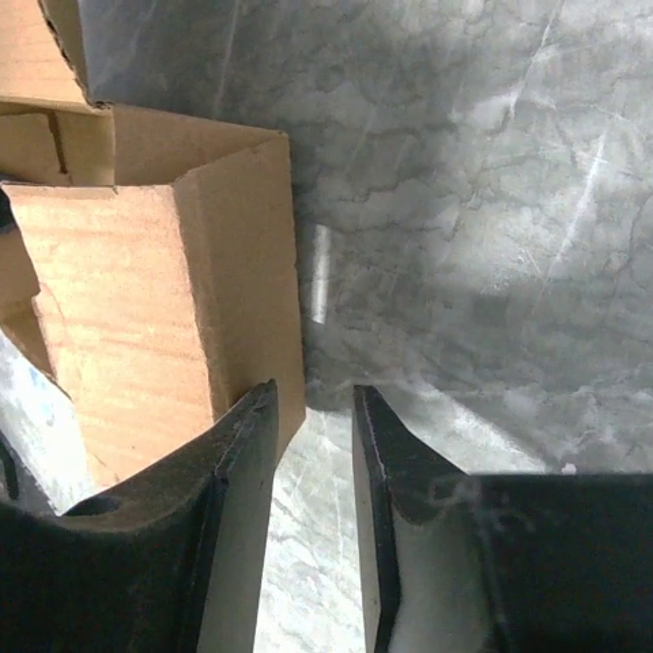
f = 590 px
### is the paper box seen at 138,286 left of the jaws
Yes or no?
yes

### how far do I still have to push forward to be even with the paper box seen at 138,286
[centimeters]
1.3 cm

